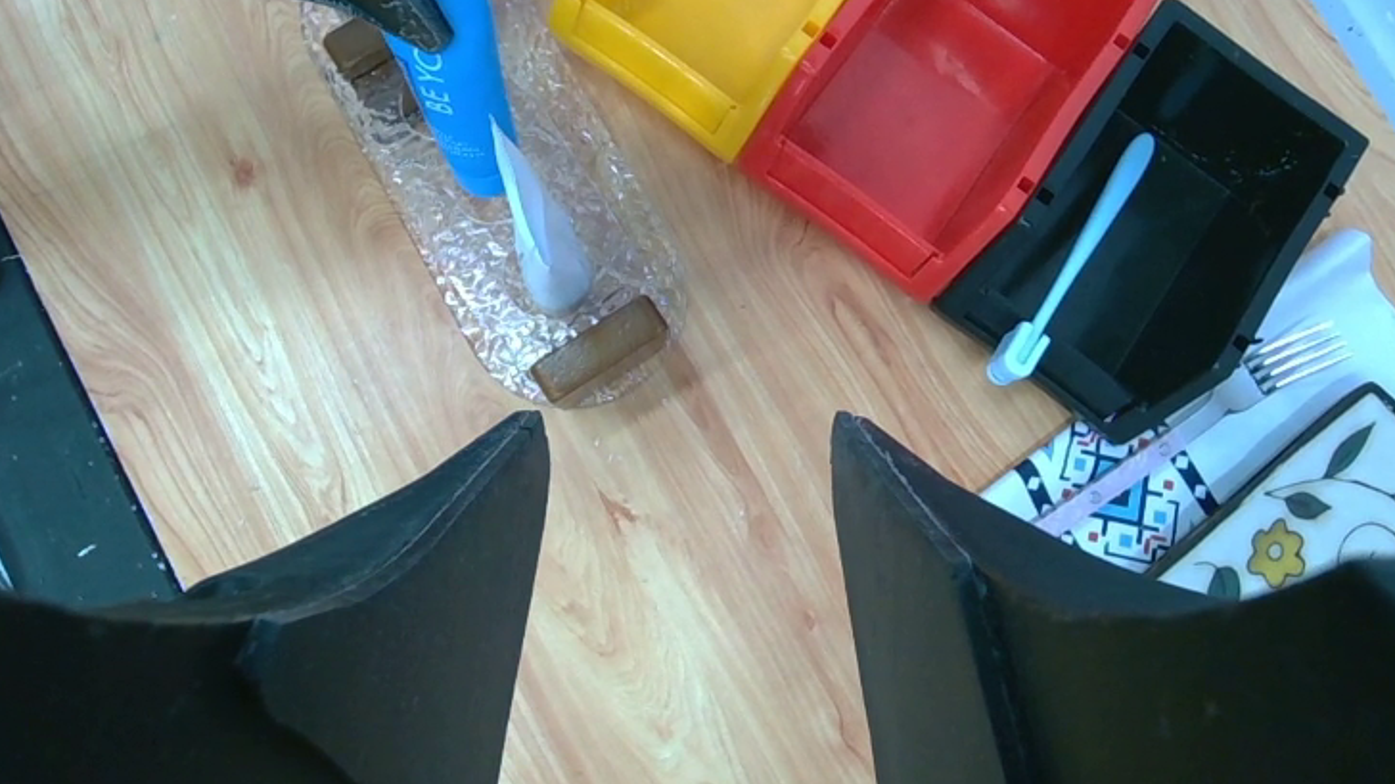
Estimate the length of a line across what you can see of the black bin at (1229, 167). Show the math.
Physical size ≈ 18.8 cm
Edge pixels: (1043, 388), (1278, 76)
Size in the image = √((1278 - 1043)² + (388 - 76)²) = 391 px
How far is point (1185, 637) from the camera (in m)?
0.044
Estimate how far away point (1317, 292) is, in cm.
45.3
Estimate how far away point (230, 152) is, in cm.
42.8
